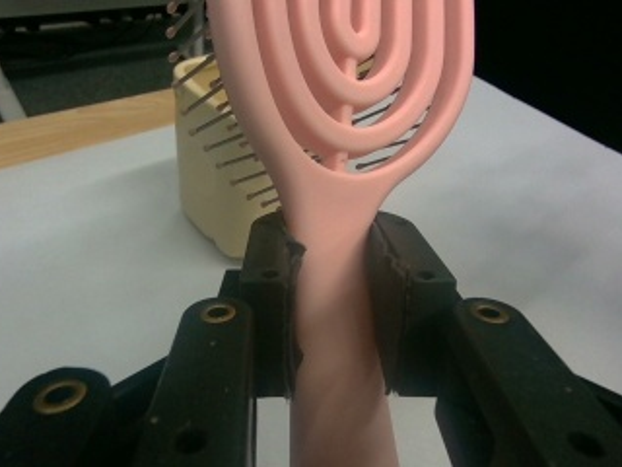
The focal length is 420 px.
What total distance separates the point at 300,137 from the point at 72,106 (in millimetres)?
1631

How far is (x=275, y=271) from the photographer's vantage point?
3.08 inches

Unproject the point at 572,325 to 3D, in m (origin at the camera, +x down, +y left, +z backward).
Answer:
(0.065, -0.184, -0.306)

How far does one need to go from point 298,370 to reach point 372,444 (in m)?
0.019

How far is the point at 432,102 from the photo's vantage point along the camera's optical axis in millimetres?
98

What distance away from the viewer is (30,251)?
26.0 centimetres

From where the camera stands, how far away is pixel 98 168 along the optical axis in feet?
1.069

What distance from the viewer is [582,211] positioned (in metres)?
0.412

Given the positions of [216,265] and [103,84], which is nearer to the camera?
[216,265]

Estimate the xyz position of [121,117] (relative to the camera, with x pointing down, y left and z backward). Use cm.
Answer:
(-11.6, 19.1, -41.2)

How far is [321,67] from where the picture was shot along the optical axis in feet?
0.280

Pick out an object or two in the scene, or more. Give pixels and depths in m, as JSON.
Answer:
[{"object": "square cream ceramic cup", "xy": [212, 183], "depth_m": 0.250}, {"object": "pink hairbrush", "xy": [345, 117], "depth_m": 0.090}]

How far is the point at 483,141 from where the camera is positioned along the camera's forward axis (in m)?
0.472

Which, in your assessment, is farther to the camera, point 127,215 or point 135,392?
point 127,215

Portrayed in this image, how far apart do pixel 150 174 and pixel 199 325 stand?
29.4cm

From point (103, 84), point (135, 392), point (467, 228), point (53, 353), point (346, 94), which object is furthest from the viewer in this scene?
point (103, 84)

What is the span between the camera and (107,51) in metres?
1.745
